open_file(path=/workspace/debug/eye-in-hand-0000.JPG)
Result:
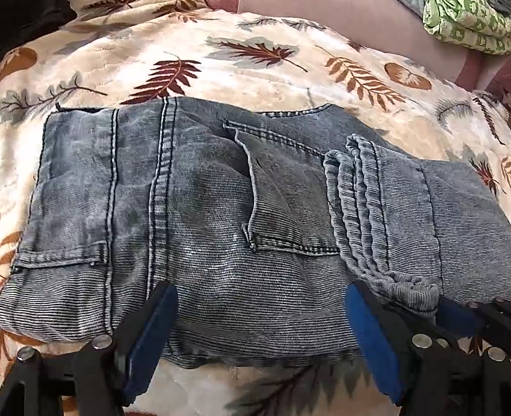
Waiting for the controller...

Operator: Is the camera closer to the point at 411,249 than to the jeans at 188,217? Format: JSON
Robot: {"result": false}
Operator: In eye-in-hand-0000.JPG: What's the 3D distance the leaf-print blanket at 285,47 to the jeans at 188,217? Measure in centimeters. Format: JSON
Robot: {"result_cm": 38.1}
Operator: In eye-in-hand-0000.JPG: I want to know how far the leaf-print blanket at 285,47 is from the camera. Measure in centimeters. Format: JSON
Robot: {"result_cm": 40.6}
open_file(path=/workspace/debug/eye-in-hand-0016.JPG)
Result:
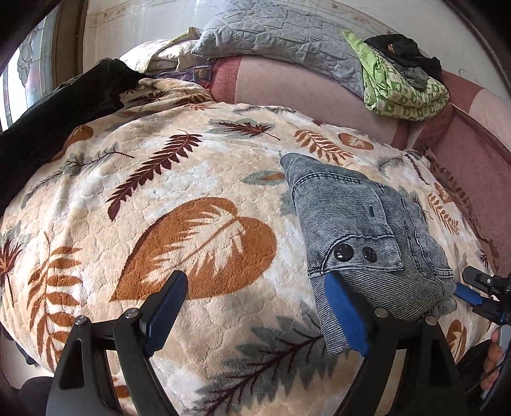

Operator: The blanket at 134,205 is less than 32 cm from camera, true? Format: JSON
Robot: {"result": true}
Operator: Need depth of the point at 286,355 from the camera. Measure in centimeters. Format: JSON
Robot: {"result_cm": 11.8}
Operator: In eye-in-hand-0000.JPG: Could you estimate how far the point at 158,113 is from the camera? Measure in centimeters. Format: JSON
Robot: {"result_cm": 18.4}
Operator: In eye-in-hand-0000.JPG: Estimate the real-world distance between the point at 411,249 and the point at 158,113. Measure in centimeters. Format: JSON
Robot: {"result_cm": 20.7}
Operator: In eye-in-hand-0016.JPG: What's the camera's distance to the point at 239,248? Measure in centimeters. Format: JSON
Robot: {"result_cm": 17.6}
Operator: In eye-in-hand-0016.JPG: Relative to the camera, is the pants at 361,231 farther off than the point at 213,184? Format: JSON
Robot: {"result": false}
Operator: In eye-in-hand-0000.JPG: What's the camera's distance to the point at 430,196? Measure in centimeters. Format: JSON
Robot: {"result_cm": 20.6}
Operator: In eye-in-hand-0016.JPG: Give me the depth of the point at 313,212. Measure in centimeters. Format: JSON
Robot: {"result_cm": 16.4}
